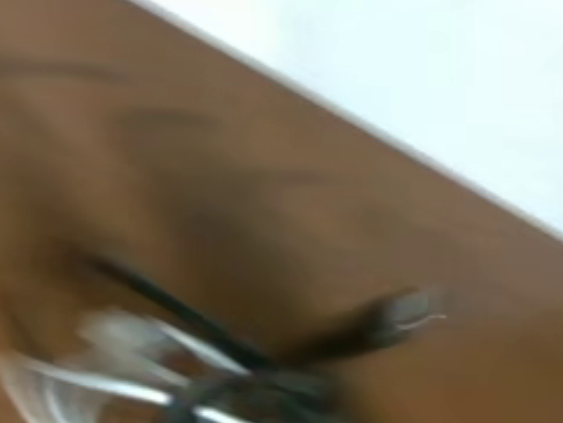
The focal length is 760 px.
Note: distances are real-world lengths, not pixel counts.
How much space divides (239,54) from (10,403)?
1.064ft

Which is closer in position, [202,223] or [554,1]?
[202,223]

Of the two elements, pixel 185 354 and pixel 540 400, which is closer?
pixel 185 354

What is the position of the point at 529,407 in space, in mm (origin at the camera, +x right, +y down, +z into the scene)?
(222, 182, 736)

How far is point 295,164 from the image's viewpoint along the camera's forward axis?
593 millimetres

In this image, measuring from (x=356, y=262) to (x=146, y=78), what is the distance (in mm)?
221

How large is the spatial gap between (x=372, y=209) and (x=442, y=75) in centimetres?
11.4

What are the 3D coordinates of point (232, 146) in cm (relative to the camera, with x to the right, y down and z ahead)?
(-3.7, -4.6, 54.7)

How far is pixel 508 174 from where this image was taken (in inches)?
30.37

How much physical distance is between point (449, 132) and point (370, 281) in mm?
162

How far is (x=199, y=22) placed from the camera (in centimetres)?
54.8

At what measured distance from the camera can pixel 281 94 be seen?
60.8cm

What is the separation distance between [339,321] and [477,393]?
0.593ft

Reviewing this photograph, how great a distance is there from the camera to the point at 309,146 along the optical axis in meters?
0.613

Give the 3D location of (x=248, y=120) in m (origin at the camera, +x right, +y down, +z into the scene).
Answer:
(-0.026, -0.066, 0.569)

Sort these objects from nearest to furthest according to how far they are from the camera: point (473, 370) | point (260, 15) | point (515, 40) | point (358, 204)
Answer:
point (260, 15) → point (515, 40) → point (358, 204) → point (473, 370)

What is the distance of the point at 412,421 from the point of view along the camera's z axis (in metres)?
0.599

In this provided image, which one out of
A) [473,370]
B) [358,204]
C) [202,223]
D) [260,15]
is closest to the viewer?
[202,223]

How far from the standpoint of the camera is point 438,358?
0.653 m

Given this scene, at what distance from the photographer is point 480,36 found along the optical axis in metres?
0.584

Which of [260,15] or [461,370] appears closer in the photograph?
[260,15]

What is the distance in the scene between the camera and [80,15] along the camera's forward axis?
479 mm

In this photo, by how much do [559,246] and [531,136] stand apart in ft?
0.727
